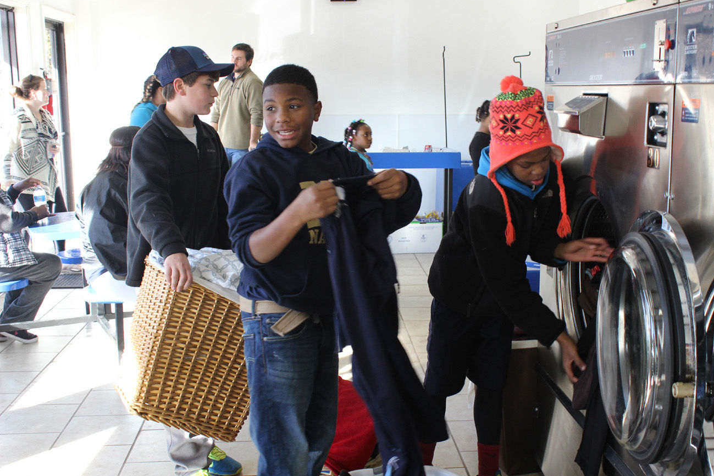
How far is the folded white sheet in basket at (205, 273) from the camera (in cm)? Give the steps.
Opposite edges: (147, 257), (239, 297)
True size: about 31.3 cm
Size in the image = sqrt((239 - 147)^2 + (297 - 257)^2) = 100 px
Focal length: about 660 px
Distance from the camera = focal length * true size / size in the image = 660 * 31.3 / 100 = 206.6 cm
